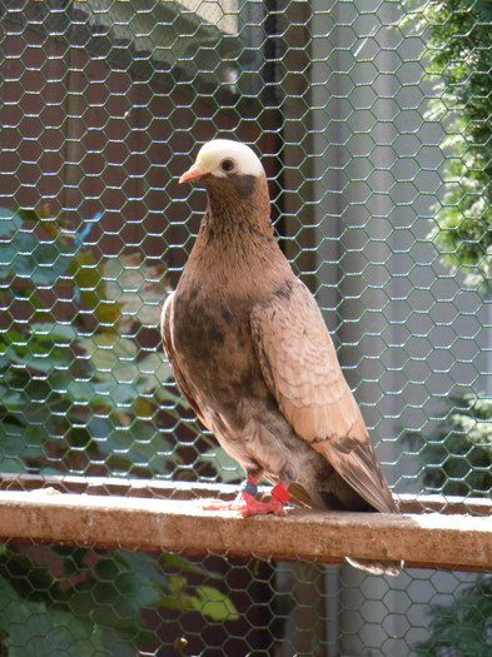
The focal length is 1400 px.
The maximum extent of the bird is roughly thirty-two centimetres.
